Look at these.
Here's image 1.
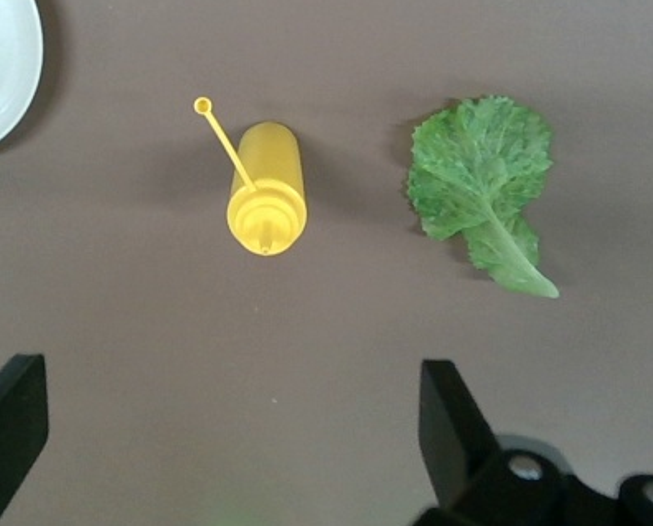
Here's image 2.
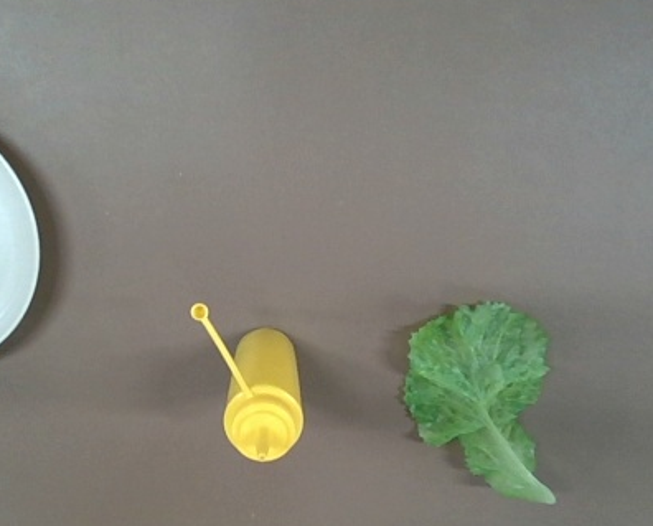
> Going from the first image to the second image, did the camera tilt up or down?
up
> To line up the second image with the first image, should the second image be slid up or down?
up
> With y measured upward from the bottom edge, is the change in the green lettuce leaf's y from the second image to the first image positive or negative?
positive
